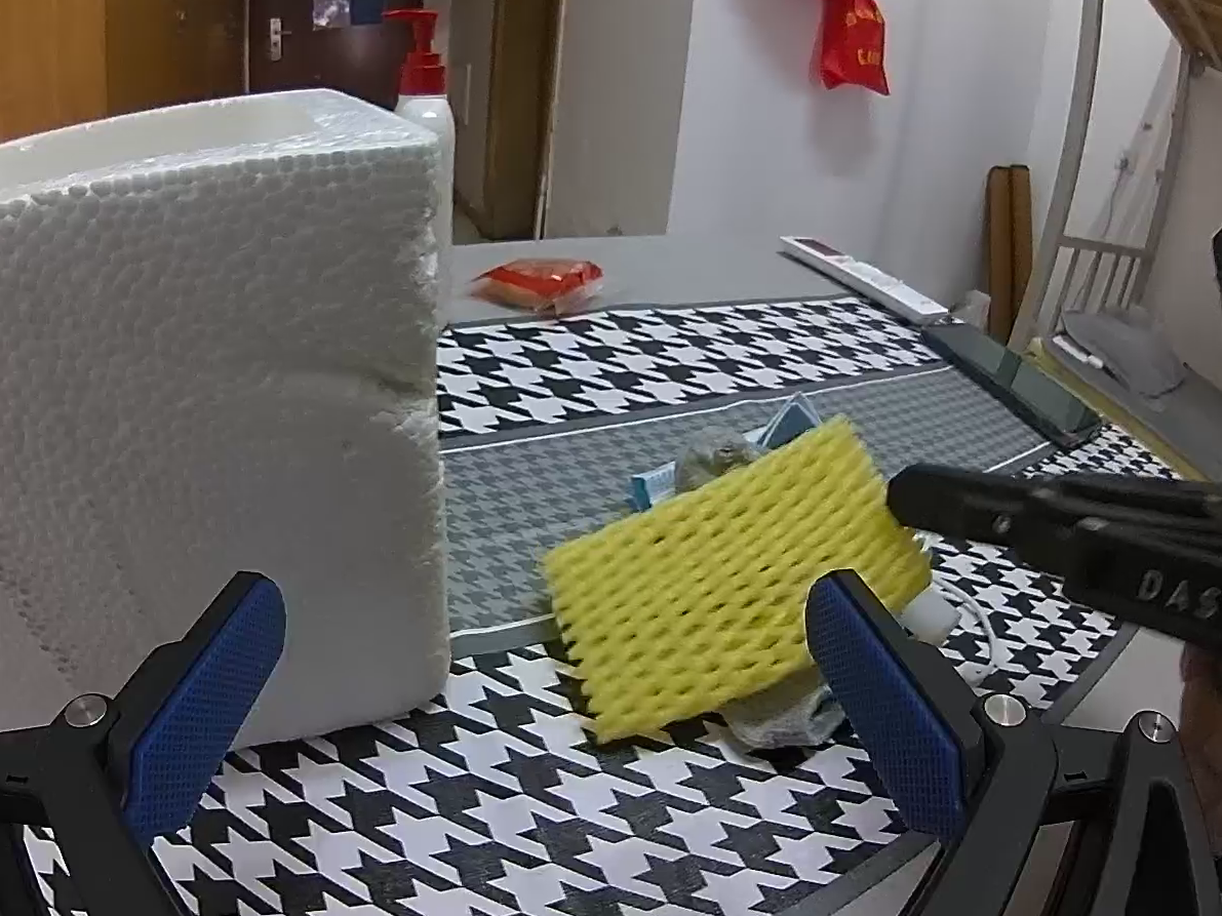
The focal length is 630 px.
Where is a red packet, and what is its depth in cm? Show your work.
Pixel: (540, 283)
Edges: (471, 287), (602, 287)
Size in pixels = 602 - 471 = 131 px
True size: about 9.4 cm
Depth = focal length * true size / size in pixels = 630 * 9.4 / 131 = 45.2 cm
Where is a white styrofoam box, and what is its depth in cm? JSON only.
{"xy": [119, 386], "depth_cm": 8.9}
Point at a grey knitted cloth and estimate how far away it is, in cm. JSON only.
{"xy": [709, 458], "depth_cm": 22.3}
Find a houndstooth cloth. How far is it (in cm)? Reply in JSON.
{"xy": [499, 817], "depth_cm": 14.6}
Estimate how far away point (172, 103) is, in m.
1.526
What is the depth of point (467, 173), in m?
3.150
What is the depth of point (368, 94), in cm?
335.9
